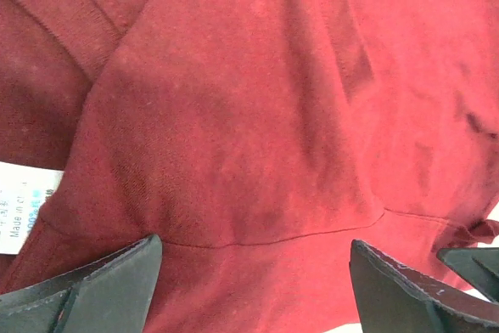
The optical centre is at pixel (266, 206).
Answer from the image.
Prompt: Give the vector from the gripper fingertips to the small white neck label in centimeters, in the camera frame with x right, y down, z forward.
Response: (-7.7, -2.4, -3.7)

